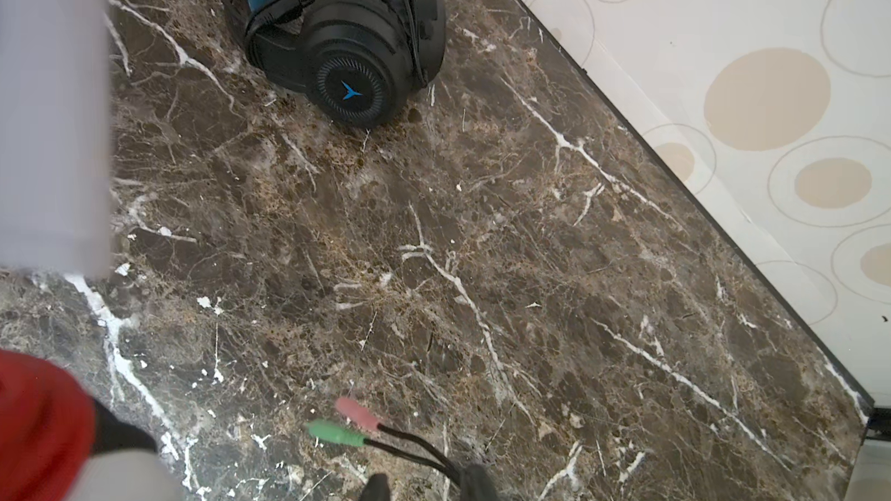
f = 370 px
If the image is revealed gradually from the bottom up, which of the pink plug or the black headphones appears last? Answer: the black headphones
If I tell the robot to shift its gripper rightward in the camera frame, will that help it reach the black headphones? Answer: no
Turn the image upside down: which of the black headphones or the pink plug would now appear higher? Answer: the pink plug
